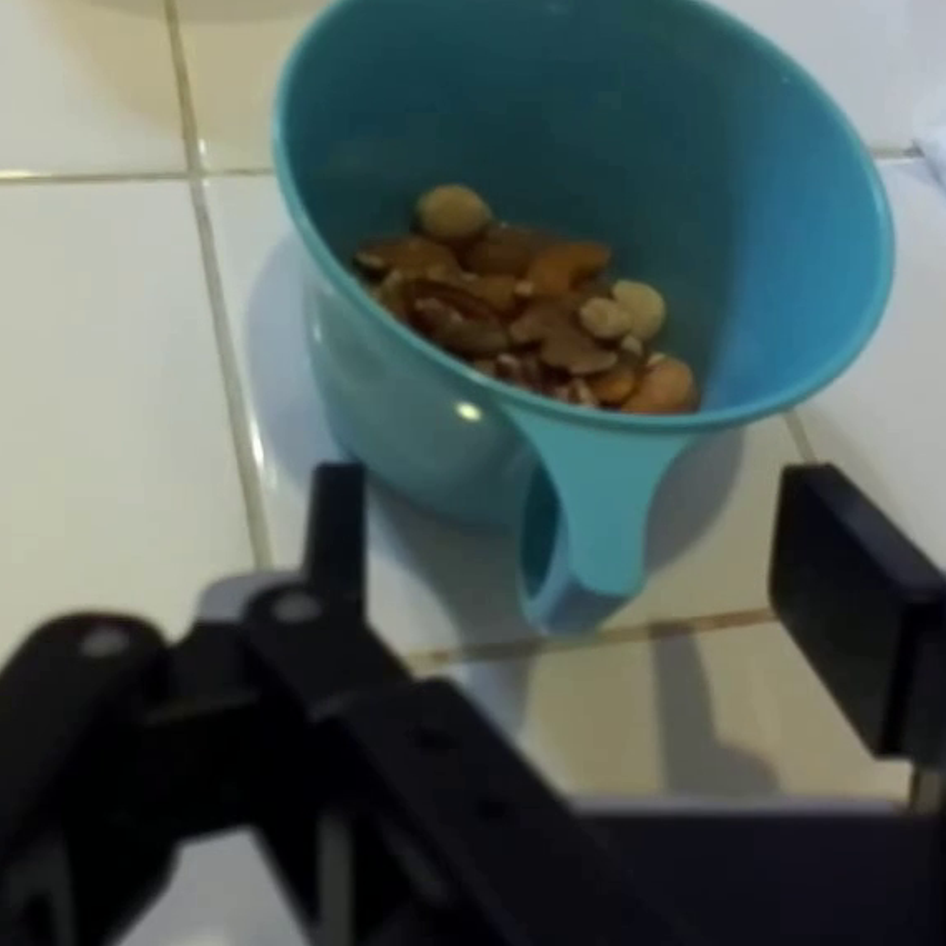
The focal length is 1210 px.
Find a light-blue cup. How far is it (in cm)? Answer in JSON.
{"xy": [522, 73], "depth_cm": 22.2}
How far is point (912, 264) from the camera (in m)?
0.28
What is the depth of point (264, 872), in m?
0.18
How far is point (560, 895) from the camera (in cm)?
7.6
